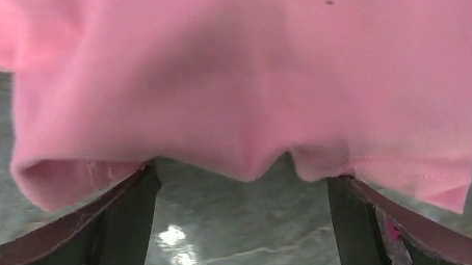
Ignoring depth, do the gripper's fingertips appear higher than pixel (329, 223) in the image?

yes

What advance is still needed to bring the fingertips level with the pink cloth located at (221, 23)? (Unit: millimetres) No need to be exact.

33 mm

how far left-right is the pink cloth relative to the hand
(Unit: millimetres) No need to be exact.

6 mm left

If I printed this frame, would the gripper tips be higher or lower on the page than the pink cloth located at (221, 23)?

lower

